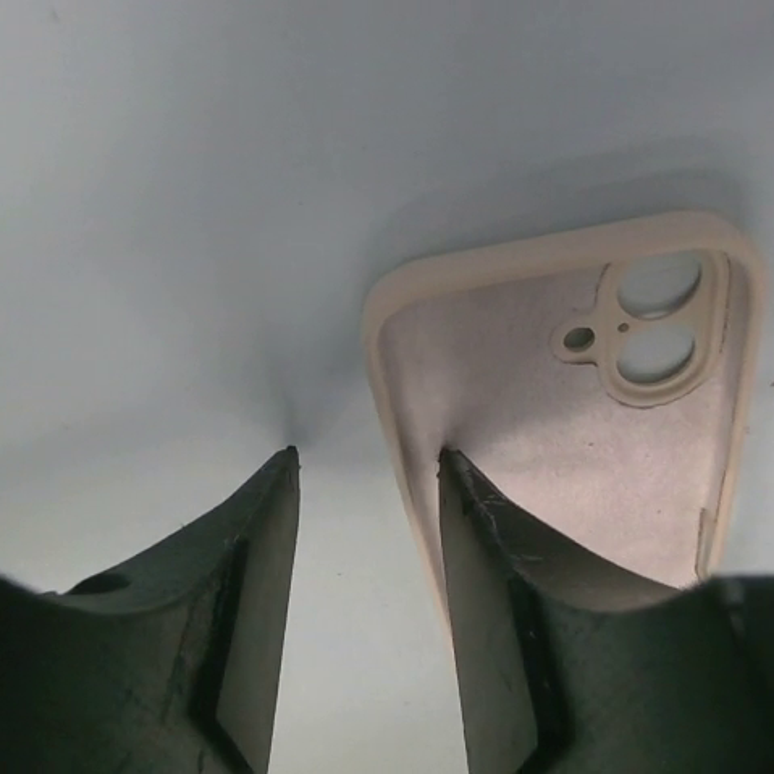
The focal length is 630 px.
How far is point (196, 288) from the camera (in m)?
0.13
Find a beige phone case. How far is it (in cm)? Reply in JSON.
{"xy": [500, 344], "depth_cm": 13.0}
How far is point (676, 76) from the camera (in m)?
0.10
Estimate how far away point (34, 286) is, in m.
0.13
